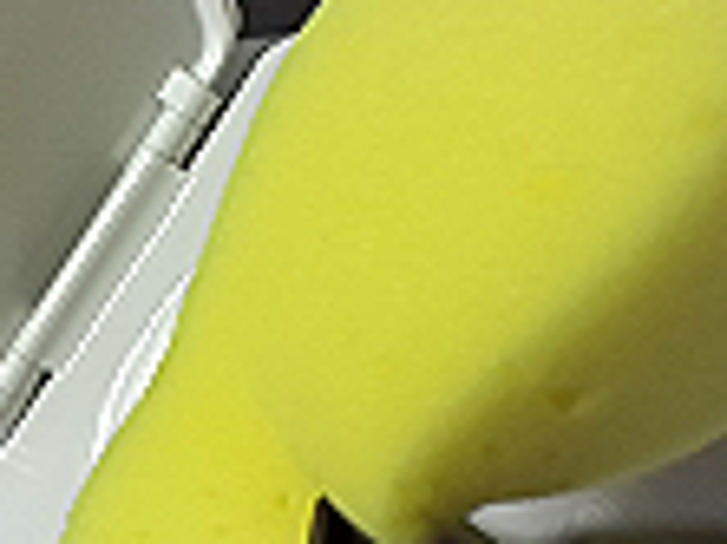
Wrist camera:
Prompt: How far does the spot at x=239, y=75 lie from the point of view of this shot?
Response: ~293 millimeters

Prompt: From the camera's point of view, which is nearer: the spot at x=55, y=62 or the spot at x=239, y=68?
Response: the spot at x=55, y=62

Prompt: distance from the spot at x=147, y=186 to the spot at x=239, y=68?
Response: ~80 millimeters

